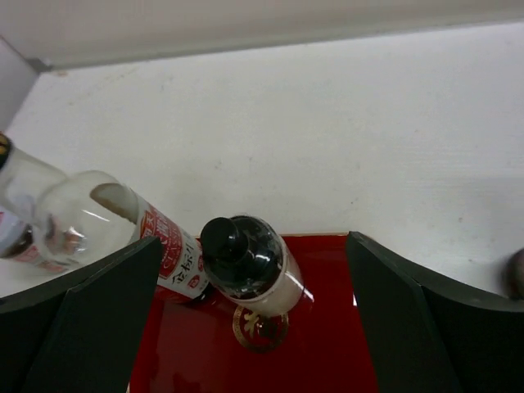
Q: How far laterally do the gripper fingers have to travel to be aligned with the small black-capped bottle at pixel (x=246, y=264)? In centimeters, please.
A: left: 0.6 cm
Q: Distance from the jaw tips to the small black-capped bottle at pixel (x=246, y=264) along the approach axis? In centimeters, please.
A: roughly 2.4 cm
